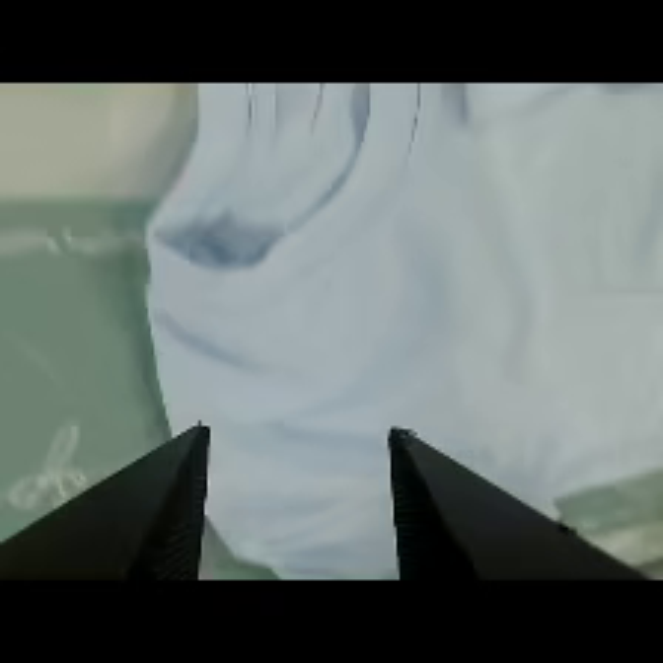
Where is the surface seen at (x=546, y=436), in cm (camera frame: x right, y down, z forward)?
(14.7, 5.8, 43.9)

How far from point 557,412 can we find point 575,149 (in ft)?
0.523

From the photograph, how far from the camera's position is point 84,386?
0.300 metres

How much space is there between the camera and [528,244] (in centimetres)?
37.4

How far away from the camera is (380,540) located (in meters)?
0.412

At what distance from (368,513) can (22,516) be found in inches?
7.20

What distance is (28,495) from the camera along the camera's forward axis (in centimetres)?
30.8

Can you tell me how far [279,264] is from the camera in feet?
1.045

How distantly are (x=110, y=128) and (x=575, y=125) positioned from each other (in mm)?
230

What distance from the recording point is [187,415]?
326 mm

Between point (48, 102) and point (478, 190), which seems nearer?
point (48, 102)

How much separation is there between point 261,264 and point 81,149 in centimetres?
8.9

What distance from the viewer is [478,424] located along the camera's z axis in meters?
0.409

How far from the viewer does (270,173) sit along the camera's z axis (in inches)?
11.90

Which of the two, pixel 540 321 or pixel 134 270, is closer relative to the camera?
pixel 134 270

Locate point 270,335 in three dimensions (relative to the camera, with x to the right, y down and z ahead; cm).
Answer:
(-1.7, -0.3, 32.9)

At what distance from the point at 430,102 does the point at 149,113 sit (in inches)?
5.02

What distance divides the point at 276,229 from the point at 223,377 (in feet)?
0.236

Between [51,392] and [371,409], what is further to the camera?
[371,409]

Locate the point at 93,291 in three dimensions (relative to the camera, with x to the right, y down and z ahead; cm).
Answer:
(-8.7, -2.1, 28.9)

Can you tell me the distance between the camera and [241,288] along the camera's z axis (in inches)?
12.39
